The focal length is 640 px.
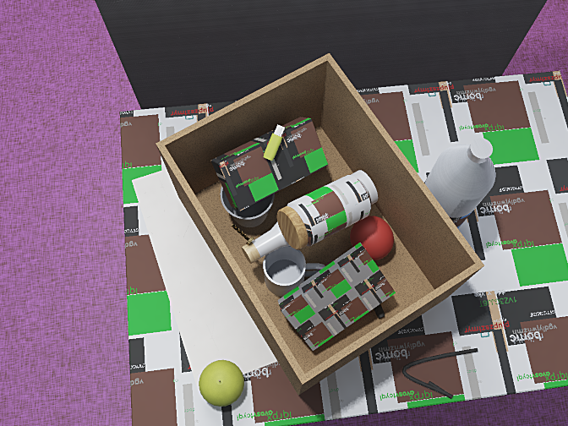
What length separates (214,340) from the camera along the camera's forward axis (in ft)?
3.482

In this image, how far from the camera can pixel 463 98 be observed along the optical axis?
1215 mm

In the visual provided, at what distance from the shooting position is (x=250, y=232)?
1.121 m

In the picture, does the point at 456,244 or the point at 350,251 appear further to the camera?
the point at 350,251

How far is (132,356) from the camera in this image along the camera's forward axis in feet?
3.456

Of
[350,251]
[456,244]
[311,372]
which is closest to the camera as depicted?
[311,372]

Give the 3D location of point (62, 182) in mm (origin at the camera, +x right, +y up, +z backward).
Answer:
(-697, 97, -2055)

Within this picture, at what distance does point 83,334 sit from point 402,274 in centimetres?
115.0

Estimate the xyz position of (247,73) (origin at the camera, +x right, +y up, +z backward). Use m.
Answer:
(-0.081, 0.309, -1.418)

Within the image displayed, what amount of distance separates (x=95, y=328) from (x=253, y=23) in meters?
1.079

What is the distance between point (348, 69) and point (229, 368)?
765 millimetres

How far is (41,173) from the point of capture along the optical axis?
2064mm

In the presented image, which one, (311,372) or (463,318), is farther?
(463,318)

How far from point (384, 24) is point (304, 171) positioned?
0.448 m

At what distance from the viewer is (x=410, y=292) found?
42.71 inches

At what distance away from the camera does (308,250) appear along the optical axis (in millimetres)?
1110

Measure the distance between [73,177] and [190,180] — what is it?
43.31 inches

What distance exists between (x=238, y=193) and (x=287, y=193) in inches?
6.49

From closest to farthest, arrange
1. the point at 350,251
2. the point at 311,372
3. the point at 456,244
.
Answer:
the point at 311,372 < the point at 456,244 < the point at 350,251

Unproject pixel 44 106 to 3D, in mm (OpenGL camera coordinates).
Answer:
(-784, 348, -2143)

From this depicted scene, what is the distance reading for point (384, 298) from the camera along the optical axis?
101.3 cm

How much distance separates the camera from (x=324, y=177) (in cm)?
115.5
